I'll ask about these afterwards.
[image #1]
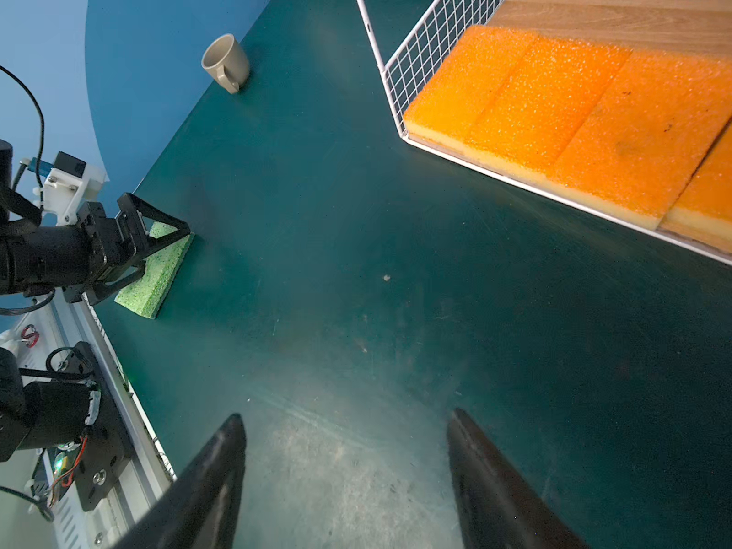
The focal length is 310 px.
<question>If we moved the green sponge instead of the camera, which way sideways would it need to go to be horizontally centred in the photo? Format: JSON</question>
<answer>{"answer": "right"}</answer>
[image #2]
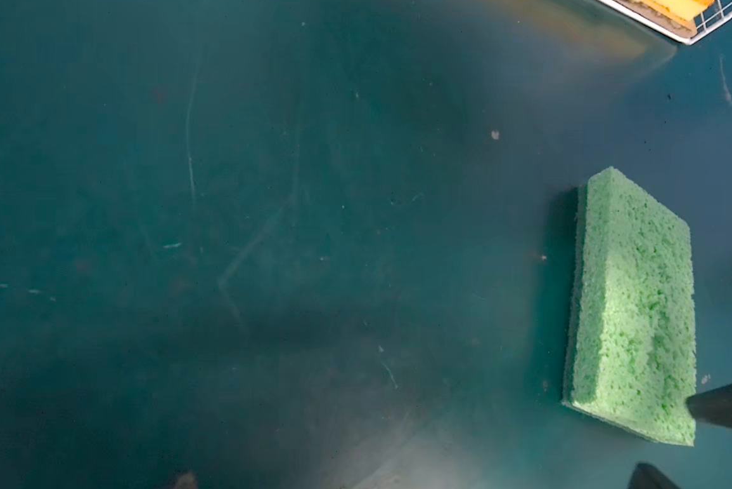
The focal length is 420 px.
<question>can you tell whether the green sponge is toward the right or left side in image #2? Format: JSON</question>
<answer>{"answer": "right"}</answer>
